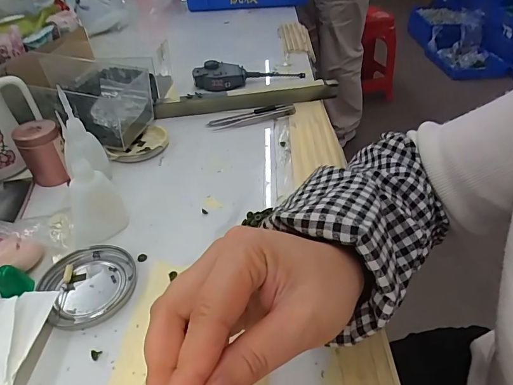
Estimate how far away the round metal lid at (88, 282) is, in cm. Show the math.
Edge pixels: (35, 287), (135, 287)
Physical size ≈ 8.5 cm
Size in pixels = 135 - 35 = 100 px
Focal length ≈ 360 px
Distance = focal length · physical size / size in pixels = 360 · 8.5 / 100 = 30.6 cm
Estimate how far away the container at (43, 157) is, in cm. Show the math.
Edge pixels: (32, 120), (53, 186)
Physical size ≈ 7.9 cm
Size in pixels = √((53 - 32)² + (186 - 120)²) = 69 px
Distance = focal length · physical size / size in pixels = 360 · 7.9 / 69 = 41.2 cm
